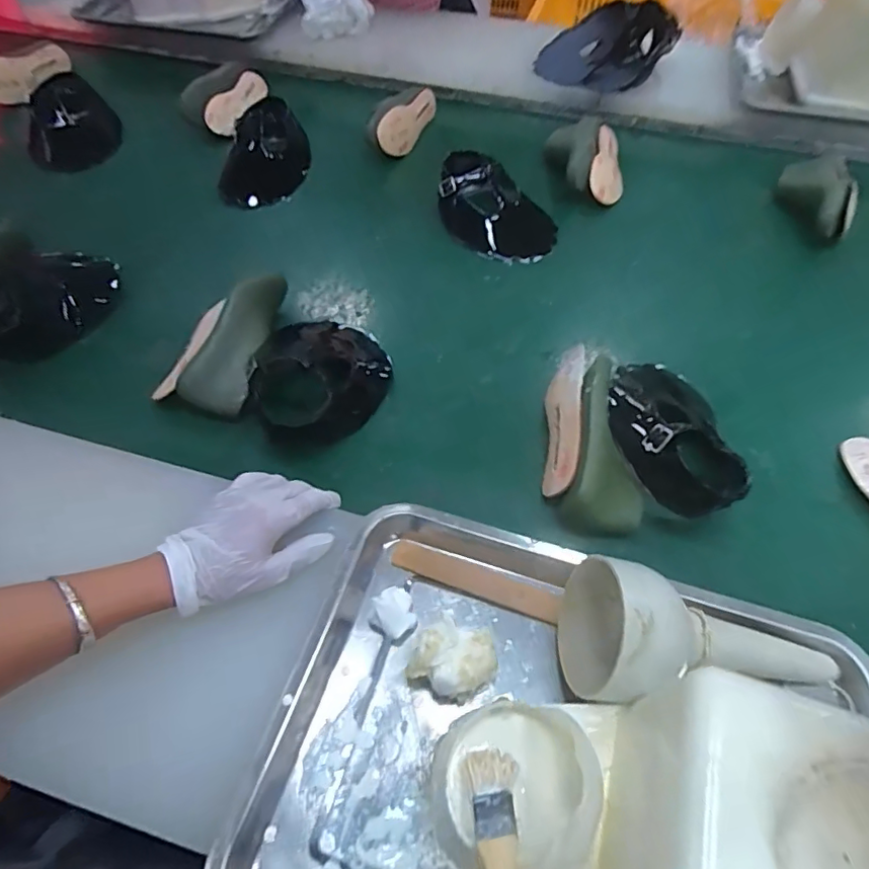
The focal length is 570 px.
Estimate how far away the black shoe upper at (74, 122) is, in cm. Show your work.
Opposite edges: (72, 71), (72, 173)
Physical span: about 16.8 cm
Apparent span = 173 - 71 = 102 px
Depth = focal length * physical span / apparent span = 570 * 16.8 / 102 = 93.9 cm
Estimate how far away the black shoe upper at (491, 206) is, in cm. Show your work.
Opposite edges: (446, 156), (541, 259)
Physical span: about 19.2 cm
Apparent span = sqrt((541 - 446)^2 + (259 - 156)^2) = 140 px
Depth = focal length * physical span / apparent span = 570 * 19.2 / 140 = 78.2 cm
